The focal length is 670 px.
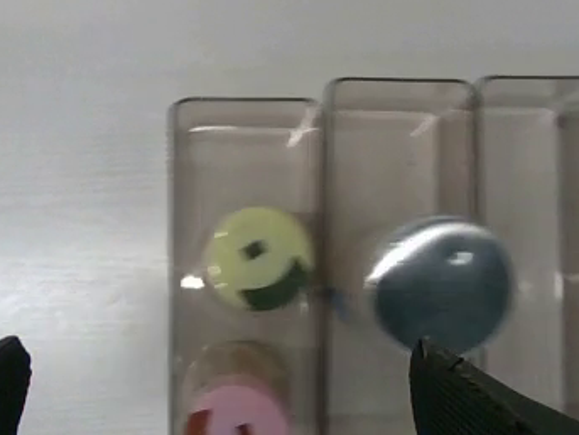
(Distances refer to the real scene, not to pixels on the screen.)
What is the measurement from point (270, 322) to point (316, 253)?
5.0cm

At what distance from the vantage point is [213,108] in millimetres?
407

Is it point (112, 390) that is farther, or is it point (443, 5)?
point (443, 5)

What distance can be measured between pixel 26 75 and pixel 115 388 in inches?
7.72

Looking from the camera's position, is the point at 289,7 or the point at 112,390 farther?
the point at 289,7

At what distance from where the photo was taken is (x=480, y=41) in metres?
0.431

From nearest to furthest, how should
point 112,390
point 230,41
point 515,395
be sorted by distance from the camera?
point 515,395 → point 112,390 → point 230,41

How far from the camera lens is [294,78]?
0.415 metres

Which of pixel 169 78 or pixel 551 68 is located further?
pixel 551 68

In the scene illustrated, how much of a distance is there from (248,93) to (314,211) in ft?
0.270

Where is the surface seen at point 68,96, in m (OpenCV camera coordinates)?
(-0.133, -0.072, 0.397)

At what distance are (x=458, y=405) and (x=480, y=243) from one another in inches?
6.22

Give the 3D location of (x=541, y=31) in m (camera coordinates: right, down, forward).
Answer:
(0.157, -0.116, 0.437)

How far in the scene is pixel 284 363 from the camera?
1.310 feet

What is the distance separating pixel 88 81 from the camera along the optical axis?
1.310ft

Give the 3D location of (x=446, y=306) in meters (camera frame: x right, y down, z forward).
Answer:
(0.060, 0.034, 0.257)

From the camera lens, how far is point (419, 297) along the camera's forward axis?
25.6 cm

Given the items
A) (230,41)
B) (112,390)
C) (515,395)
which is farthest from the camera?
(230,41)

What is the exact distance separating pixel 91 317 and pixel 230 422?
0.141 metres

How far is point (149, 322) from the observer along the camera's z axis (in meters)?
0.391

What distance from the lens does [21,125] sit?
0.392 meters

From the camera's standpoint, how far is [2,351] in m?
0.132

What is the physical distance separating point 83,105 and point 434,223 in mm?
236
